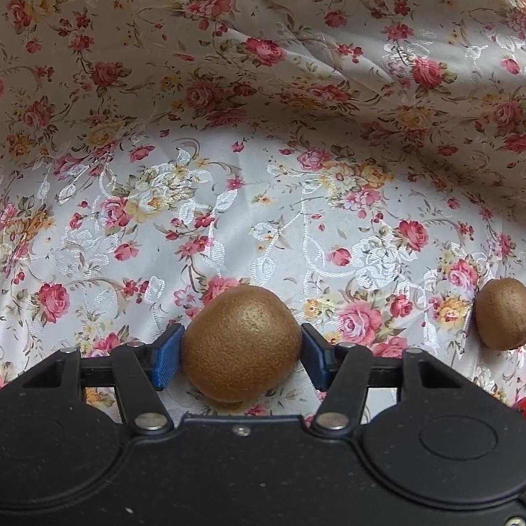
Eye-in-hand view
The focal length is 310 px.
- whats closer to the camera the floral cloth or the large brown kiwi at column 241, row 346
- The large brown kiwi.
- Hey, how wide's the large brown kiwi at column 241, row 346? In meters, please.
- Approximately 0.055 meters.
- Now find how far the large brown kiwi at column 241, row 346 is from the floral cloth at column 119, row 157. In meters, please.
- Approximately 0.160 meters.
